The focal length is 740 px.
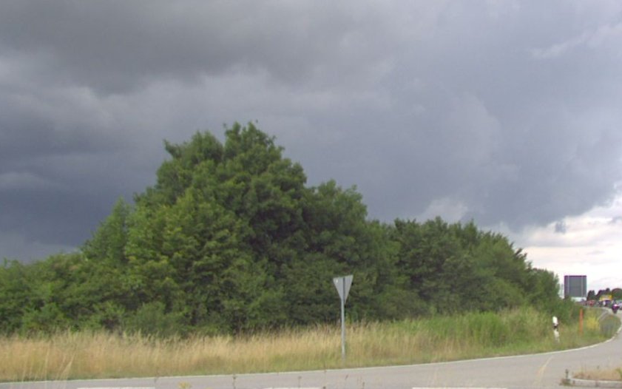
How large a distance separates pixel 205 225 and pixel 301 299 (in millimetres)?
4958

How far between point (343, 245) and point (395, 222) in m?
8.11

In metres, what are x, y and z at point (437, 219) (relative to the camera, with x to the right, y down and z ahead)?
(7.08, 1.36, 41.29)

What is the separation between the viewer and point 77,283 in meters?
28.9

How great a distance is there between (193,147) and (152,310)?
35.3ft

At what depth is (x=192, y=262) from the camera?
3131 cm

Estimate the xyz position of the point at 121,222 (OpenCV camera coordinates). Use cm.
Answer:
(-782, 114, 3088)

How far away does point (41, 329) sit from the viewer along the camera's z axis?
2698 cm

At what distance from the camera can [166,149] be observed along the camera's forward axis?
122 feet

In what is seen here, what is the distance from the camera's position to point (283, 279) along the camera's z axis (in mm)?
32386

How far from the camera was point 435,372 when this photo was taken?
1596cm

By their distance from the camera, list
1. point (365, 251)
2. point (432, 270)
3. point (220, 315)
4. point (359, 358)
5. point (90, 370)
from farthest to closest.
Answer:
1. point (432, 270)
2. point (365, 251)
3. point (220, 315)
4. point (359, 358)
5. point (90, 370)

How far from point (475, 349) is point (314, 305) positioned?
33.5 ft

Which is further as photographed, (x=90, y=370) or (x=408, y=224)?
(x=408, y=224)

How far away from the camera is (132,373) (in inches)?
699

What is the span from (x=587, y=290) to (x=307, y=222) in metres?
40.4

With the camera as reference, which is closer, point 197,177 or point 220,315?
point 220,315

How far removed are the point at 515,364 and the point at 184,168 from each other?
21453mm

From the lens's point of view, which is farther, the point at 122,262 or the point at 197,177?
the point at 197,177

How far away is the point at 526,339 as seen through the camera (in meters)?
26.3

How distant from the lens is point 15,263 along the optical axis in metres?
28.2

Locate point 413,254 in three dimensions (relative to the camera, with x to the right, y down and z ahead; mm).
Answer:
(5537, 3116, 39614)

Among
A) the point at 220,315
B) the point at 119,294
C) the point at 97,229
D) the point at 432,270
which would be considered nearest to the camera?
the point at 119,294
